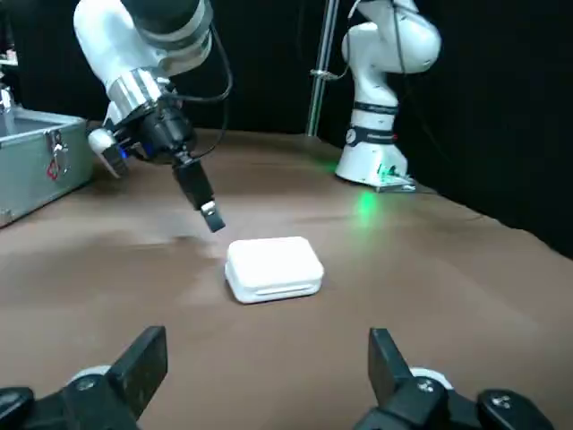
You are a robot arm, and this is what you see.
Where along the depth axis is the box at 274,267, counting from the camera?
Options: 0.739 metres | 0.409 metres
0.409 metres
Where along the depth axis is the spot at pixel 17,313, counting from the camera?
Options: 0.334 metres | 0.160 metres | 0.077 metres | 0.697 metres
0.334 metres
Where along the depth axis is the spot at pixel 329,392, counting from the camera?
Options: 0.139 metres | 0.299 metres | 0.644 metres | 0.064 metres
0.299 metres
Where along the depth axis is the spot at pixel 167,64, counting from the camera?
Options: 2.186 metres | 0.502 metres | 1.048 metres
0.502 metres
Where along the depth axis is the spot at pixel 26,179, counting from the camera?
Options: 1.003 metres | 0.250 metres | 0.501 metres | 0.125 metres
0.501 metres
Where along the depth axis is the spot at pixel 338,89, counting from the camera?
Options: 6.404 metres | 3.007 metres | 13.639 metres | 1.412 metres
1.412 metres
